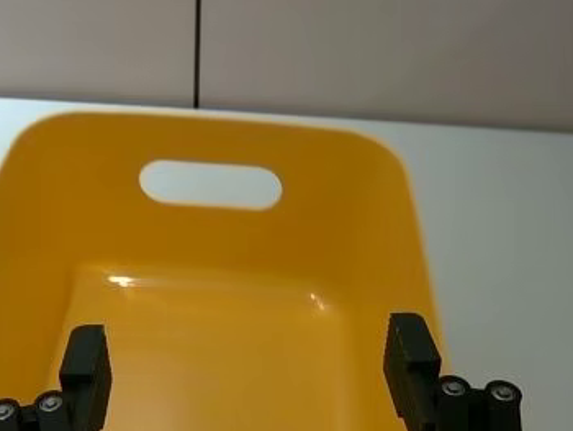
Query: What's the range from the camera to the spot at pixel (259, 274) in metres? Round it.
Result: around 0.41 m
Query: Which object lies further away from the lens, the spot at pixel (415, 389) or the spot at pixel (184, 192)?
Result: the spot at pixel (184, 192)
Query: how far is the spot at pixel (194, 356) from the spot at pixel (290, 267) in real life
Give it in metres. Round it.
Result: around 0.08 m
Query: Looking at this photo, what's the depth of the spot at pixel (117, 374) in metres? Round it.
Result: around 0.35 m
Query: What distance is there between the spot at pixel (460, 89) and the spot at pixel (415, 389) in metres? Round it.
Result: around 0.37 m
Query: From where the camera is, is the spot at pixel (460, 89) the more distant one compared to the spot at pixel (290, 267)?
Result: yes
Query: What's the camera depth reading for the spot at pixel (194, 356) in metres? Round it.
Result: around 0.37 m
